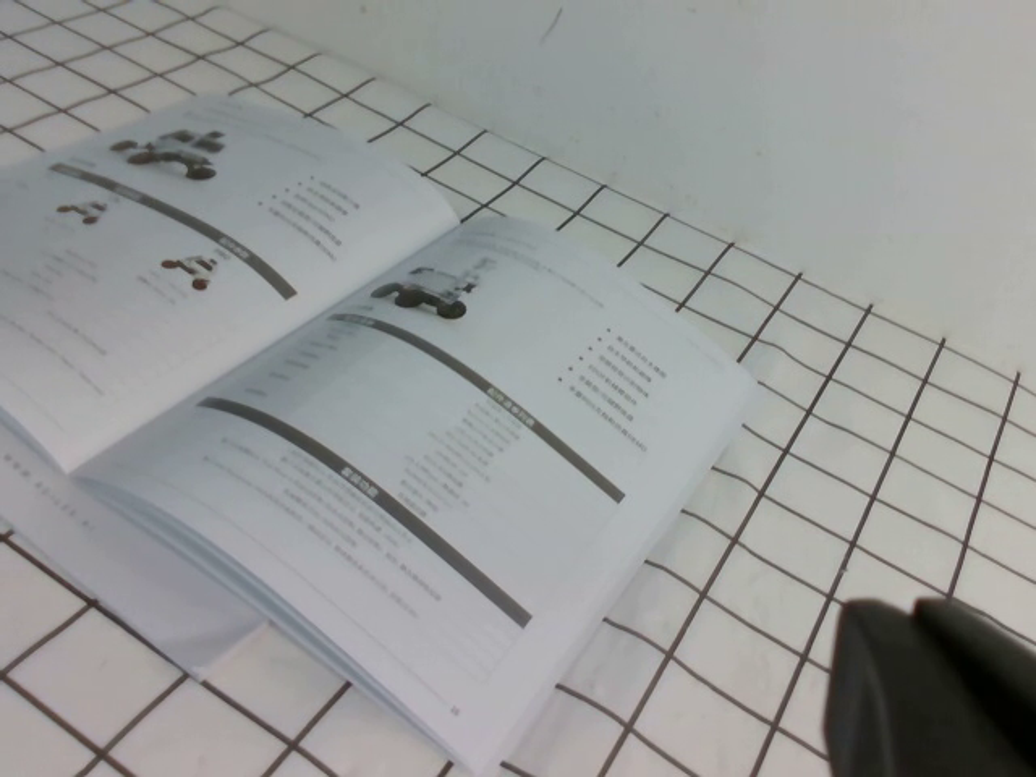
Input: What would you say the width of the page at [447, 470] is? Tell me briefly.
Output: Just about 199 millimeters.
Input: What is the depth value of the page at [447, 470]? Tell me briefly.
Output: The depth is 422 millimeters.
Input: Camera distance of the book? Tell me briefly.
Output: It's 426 millimeters away.
